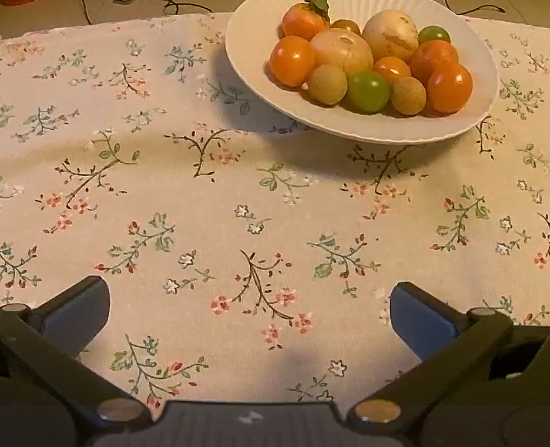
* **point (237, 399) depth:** 20.7 cm
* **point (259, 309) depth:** 23.4 cm
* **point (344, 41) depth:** 29.3 cm
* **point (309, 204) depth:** 27.3 cm
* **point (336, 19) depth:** 35.3 cm
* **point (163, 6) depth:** 96.9 cm
